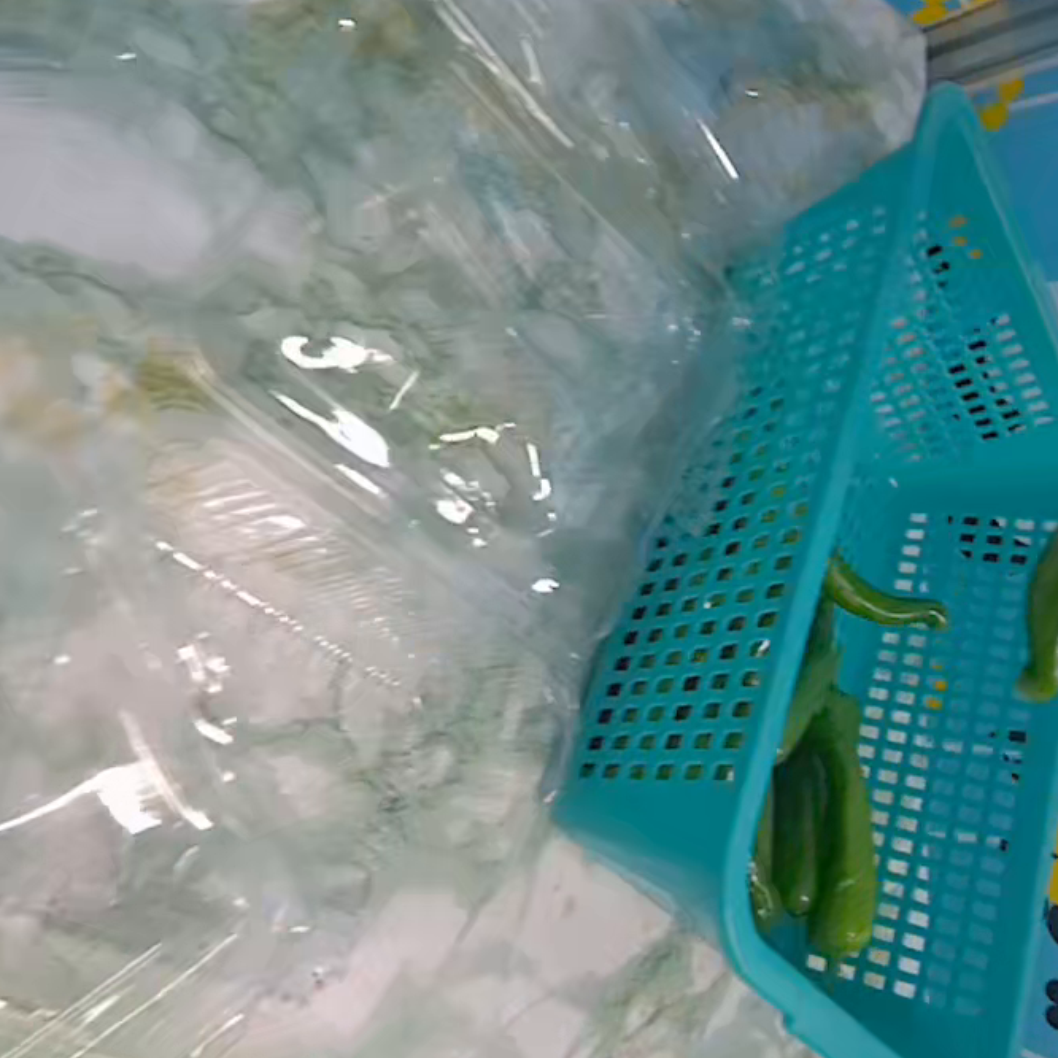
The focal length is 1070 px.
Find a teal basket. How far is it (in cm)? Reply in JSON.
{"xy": [904, 444], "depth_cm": 59.9}
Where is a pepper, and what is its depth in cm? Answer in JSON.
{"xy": [852, 841], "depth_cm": 43.3}
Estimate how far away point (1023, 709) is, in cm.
53.1
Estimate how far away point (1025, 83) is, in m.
0.678
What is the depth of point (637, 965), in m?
0.449
